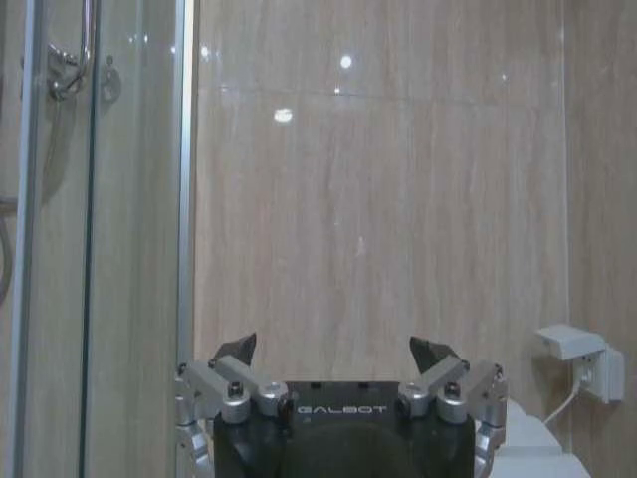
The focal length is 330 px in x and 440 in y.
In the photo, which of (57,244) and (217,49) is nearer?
(57,244)

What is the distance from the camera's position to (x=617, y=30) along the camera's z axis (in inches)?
31.82

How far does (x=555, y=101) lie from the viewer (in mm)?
912

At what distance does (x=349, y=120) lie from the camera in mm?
879

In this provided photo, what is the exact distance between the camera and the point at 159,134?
67.7cm

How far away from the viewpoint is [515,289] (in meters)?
0.839

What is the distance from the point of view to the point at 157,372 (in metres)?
0.707

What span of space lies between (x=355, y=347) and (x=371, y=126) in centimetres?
43.9

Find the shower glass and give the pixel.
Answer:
(109, 240)

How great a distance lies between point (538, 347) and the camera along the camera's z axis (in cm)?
82.4

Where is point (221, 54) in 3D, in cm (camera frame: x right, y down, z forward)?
(-25.9, -38.2, 87.0)

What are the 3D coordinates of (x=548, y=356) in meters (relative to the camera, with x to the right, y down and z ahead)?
(0.592, 0.214, 0.822)

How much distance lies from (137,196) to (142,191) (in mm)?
19

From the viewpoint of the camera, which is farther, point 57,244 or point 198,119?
point 198,119

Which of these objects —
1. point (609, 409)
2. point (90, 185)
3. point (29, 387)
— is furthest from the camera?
point (609, 409)

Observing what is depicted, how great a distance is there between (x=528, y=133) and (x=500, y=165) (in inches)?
4.45

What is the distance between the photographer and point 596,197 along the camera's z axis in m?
0.846
